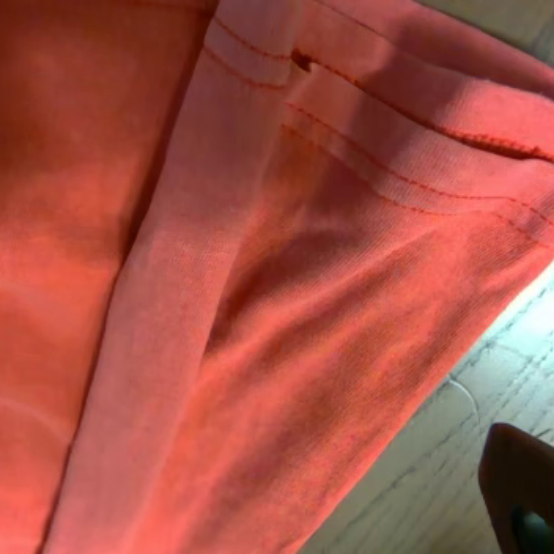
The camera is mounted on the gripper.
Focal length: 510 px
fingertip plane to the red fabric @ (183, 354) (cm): 7
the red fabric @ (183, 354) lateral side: left
